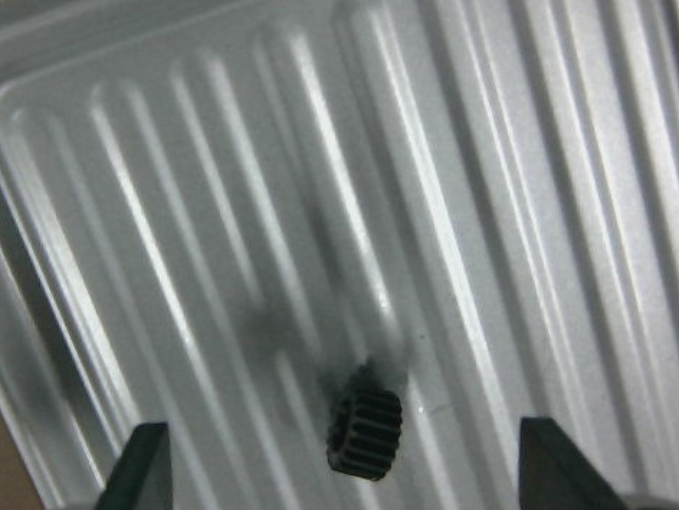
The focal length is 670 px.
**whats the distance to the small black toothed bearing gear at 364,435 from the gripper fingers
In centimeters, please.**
approximately 0.6 cm

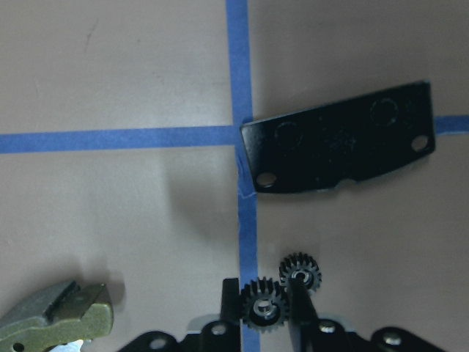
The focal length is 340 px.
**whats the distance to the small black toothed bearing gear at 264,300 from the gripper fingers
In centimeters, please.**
approximately 1.2 cm

